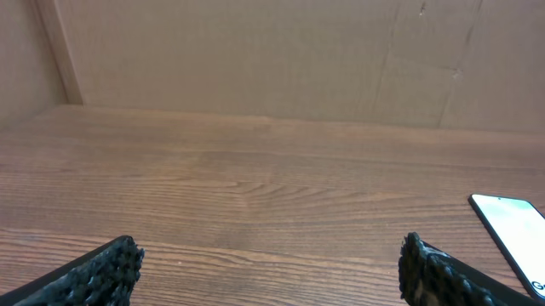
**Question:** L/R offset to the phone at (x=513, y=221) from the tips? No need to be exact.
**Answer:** 30 centimetres right.

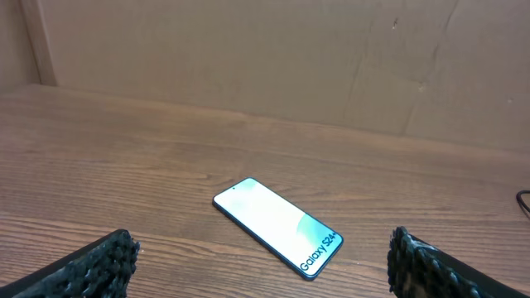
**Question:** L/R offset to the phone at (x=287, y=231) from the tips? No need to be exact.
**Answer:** 3 centimetres right.

